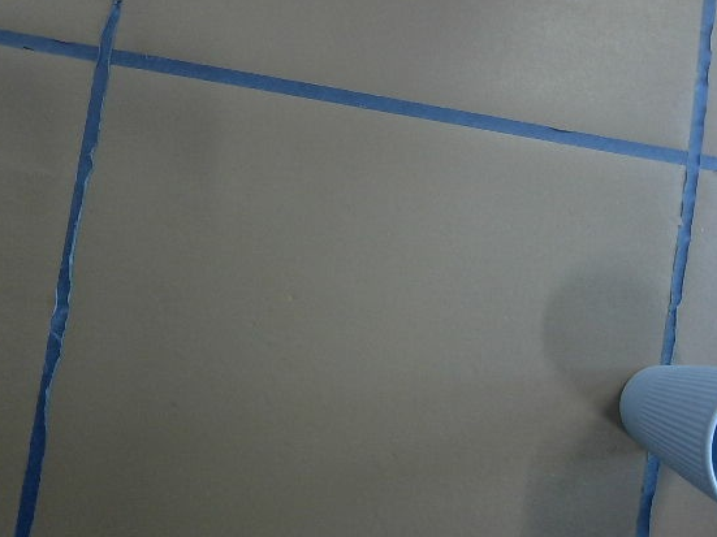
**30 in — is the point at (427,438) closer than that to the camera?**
Yes

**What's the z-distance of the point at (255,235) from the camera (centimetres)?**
39.1

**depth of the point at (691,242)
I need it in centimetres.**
42.0

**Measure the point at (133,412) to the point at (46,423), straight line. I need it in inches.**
2.1

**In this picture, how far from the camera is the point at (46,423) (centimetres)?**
37.6

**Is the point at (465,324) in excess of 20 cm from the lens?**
Yes

